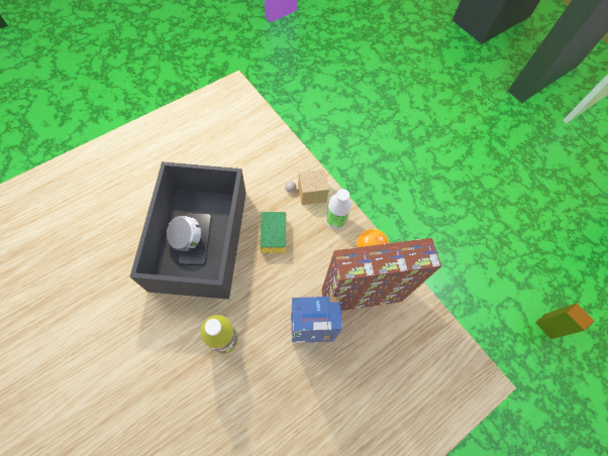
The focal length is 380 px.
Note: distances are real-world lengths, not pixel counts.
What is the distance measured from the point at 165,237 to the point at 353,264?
0.535 metres

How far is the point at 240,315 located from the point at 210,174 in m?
0.358

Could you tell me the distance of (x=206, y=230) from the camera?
991mm

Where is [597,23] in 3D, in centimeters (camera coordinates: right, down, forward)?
(160.4, -111.9, 213.0)

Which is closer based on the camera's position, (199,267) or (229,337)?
(229,337)

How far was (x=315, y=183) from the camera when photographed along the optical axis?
1.002 m

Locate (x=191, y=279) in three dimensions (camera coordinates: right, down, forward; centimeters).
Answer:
(-24.3, 11.2, 82.2)

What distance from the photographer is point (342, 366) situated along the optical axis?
34.51 inches

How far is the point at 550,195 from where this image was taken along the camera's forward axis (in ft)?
7.242

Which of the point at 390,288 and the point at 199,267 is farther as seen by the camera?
the point at 199,267

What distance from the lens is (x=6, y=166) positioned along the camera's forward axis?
2.117m

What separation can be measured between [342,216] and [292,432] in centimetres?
49.9

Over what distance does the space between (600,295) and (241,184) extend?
1.988m

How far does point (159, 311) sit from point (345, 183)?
1.468 m

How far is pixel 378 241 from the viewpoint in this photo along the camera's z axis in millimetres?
933

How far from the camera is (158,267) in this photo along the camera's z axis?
95.1cm

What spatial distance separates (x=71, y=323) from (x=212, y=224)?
1.315 ft

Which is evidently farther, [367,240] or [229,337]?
[367,240]

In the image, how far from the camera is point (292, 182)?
41.08 inches

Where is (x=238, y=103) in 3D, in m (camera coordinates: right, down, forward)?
(-0.203, -0.388, 1.190)

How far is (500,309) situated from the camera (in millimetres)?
1910
